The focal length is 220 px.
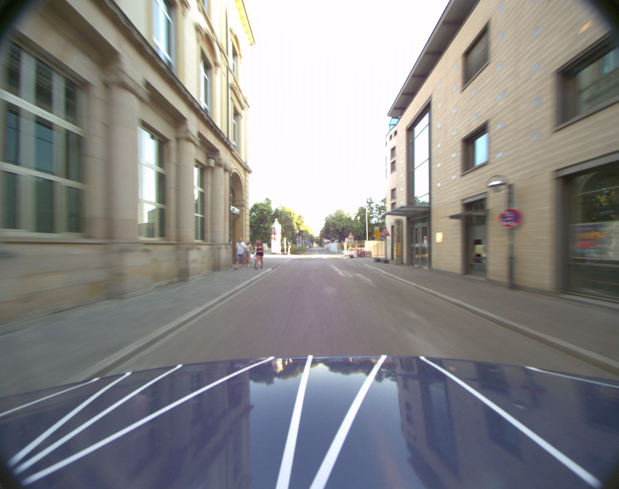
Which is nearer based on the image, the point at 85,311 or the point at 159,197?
the point at 85,311

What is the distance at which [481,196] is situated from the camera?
8191mm

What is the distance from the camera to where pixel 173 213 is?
8.44 meters

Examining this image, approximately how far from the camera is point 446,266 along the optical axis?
412 inches

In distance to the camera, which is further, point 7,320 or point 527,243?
point 527,243

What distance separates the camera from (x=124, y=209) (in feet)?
18.8

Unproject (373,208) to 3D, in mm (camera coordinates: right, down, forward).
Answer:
(17284, -10646, 60126)

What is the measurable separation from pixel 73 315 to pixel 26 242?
5.56 feet

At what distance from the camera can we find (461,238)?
368 inches

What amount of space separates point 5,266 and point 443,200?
13697mm

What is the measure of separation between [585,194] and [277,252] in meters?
29.0

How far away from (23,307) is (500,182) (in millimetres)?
12563

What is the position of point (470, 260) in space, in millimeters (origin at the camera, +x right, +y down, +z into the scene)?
(6730, 572, 9157)

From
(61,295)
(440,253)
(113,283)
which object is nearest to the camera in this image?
(61,295)

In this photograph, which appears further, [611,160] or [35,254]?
[611,160]

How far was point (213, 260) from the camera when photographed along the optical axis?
36.6 feet

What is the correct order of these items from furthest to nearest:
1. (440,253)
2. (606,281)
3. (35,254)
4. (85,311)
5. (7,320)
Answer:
1. (440,253)
2. (606,281)
3. (85,311)
4. (35,254)
5. (7,320)

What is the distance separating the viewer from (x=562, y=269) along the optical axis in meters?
5.62

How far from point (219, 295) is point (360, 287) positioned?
5.04m

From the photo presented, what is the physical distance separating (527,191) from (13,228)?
40.2 feet

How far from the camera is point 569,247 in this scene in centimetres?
553

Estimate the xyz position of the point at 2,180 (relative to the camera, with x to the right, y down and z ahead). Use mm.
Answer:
(-5602, -1202, 3949)

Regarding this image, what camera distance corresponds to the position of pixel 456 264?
9698 millimetres
